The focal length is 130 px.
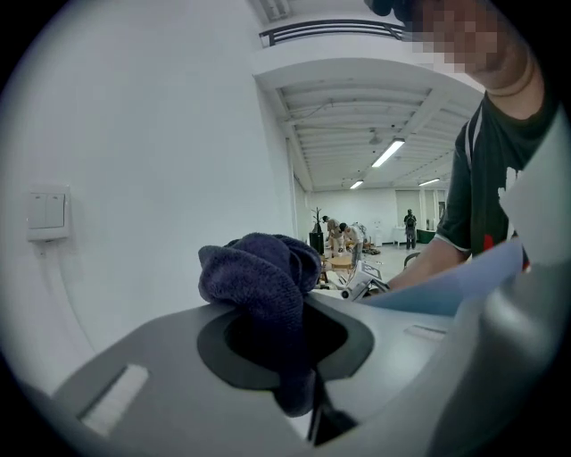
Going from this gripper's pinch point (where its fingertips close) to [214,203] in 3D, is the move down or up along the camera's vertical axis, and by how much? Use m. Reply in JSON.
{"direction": "up", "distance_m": 0.139}

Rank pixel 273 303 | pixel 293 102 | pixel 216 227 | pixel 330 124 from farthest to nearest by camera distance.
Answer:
1. pixel 330 124
2. pixel 293 102
3. pixel 216 227
4. pixel 273 303

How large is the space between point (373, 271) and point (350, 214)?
14.160 feet

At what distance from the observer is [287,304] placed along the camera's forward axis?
75mm

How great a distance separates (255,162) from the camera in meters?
0.806

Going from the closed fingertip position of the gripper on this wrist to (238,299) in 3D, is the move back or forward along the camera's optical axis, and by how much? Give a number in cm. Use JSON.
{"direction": "back", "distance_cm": 3.2}

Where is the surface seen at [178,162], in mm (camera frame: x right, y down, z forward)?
(-309, -189, 315)

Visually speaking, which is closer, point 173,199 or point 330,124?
point 173,199

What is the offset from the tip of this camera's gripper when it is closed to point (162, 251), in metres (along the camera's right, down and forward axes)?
(-0.315, 0.010, 0.161)

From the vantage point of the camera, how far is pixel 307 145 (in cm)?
235.5

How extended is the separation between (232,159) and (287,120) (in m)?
1.335

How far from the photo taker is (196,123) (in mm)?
356

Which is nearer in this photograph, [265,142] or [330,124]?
[265,142]

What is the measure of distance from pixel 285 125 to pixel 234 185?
1.457m

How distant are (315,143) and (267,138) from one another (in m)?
1.657

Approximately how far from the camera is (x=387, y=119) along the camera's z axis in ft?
4.532

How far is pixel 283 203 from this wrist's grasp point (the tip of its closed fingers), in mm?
1357

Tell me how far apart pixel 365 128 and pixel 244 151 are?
7.328ft

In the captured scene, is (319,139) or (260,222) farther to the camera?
(319,139)

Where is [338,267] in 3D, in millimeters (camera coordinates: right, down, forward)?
(1170, 867, 2671)

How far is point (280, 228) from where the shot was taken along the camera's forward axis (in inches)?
49.72

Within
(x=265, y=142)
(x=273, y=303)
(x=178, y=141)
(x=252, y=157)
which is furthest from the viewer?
(x=265, y=142)

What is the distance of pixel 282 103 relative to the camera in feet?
3.709

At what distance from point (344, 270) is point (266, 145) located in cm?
267.3

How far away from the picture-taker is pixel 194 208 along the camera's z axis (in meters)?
0.382

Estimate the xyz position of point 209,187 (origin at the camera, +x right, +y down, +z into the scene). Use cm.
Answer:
(-26.9, -14.1, 44.1)

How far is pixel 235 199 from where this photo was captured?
60.2 cm
